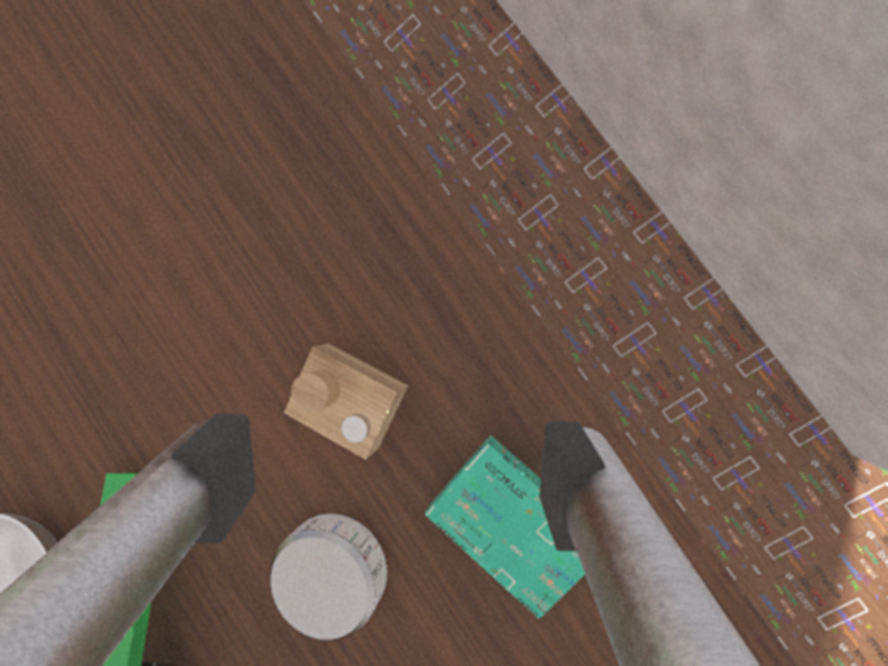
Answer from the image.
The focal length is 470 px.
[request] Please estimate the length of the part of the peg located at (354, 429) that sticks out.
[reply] 0.8 centimetres
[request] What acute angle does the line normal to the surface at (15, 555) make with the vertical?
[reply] 1 degree
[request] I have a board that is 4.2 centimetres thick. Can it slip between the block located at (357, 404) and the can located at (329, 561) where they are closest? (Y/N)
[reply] Y
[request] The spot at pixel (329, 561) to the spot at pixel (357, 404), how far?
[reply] 11.7 centimetres
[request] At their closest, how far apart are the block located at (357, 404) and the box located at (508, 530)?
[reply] 5.8 centimetres
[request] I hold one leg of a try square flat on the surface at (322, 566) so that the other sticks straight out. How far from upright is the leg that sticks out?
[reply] 0 degrees
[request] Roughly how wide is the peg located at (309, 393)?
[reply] 2.8 centimetres
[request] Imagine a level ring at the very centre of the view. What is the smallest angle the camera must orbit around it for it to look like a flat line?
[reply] 77 degrees
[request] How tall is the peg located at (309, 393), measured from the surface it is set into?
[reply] 1.9 centimetres
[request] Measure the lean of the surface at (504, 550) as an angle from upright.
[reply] 90 degrees
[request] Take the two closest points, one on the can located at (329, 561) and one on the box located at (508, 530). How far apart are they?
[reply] 5.3 centimetres
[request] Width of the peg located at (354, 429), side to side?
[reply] 1.9 centimetres
